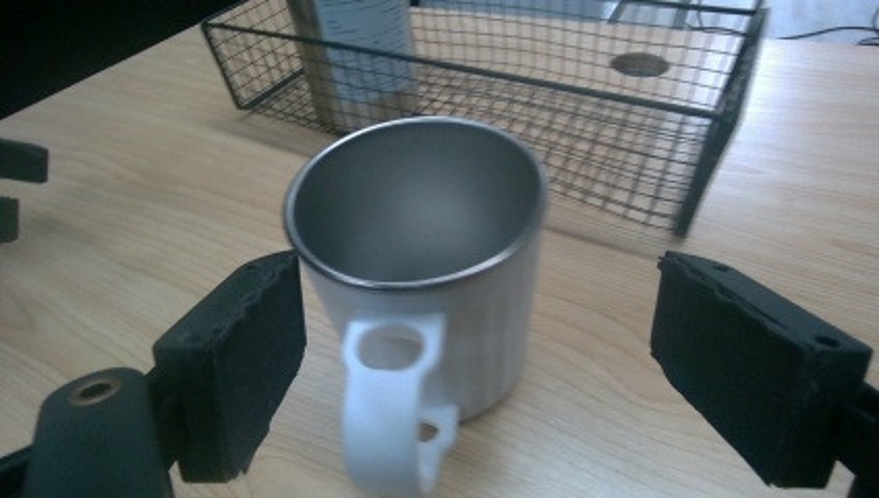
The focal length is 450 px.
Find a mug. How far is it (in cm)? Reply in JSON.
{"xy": [426, 239], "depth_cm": 20.6}
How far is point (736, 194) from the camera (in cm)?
27.8
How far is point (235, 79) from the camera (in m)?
0.460
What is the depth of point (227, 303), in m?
0.071
